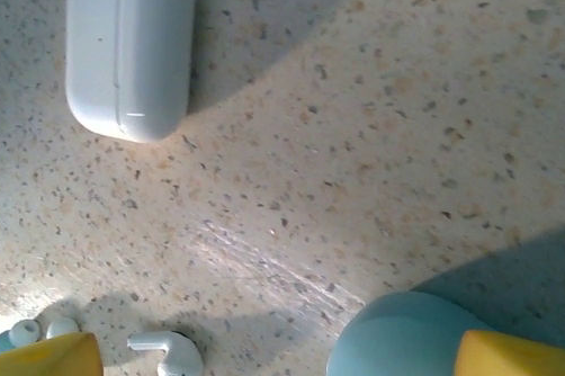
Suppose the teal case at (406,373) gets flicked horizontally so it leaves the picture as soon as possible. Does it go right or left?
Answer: right
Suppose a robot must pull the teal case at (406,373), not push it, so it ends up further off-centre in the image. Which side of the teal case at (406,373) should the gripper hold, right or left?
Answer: right
